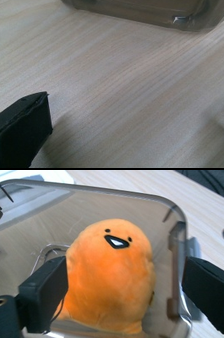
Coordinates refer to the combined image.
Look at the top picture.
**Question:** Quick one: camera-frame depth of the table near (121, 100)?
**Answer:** 0.108 m.

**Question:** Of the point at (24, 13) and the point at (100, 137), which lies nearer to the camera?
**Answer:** The point at (100, 137).

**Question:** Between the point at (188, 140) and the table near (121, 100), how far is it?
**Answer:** 0.044 m.

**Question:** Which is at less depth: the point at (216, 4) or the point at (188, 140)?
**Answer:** The point at (188, 140).

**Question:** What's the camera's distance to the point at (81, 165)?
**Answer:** 0.093 m.

